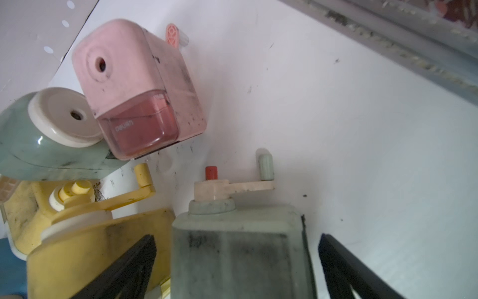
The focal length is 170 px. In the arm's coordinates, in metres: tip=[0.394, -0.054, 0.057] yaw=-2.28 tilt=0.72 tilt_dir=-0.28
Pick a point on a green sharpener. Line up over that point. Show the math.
Green sharpener: at (240, 266)
Going straight down, the gripper lands at: (238, 243)
Error right in the picture ~ 0.005 m
Error up in the picture ~ -0.006 m
Picture right, in the arm's axes = (cos(yaw), sin(yaw)) = (cos(-2.28), sin(-2.28)) = (-0.651, -0.759)
Picture up, in the arm's axes = (-sin(yaw), cos(yaw)) = (0.759, -0.651)
Move = error right * picture right + error up * picture up = 0.005 * (-0.651, -0.759) + (-0.006) * (0.759, -0.651) = (-0.008, 0.000) m
Target = tip + move = (0.394, -0.054) + (-0.008, 0.000) = (0.386, -0.054) m
Distance to move = sqrt((-0.008)**2 + 0.000**2) = 0.008 m
Lined up before moving (within 0.02 m)? 0.008 < 0.02, so yes
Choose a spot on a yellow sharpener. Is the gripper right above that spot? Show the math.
Yellow sharpener: at (85, 243)
Going straight down, the gripper lands at: (238, 243)
Error right in the picture ~ -0.082 m
Error up in the picture ~ -0.001 m
Picture right, in the arm's axes = (cos(yaw), sin(yaw)) = (cos(-2.28), sin(-2.28)) = (-0.651, -0.759)
Picture up, in the arm's axes = (-sin(yaw), cos(yaw)) = (0.759, -0.651)
Move = error right * picture right + error up * picture up = -0.082 * (-0.651, -0.759) + (-0.001) * (0.759, -0.651) = (0.053, 0.063) m
Target = tip + move = (0.394, -0.054) + (0.053, 0.063) = (0.447, 0.009) m
Distance to move = sqrt(0.053**2 + 0.063**2) = 0.082 m
Lined up (within 0.02 m)? 0.082 >= 0.02, so no
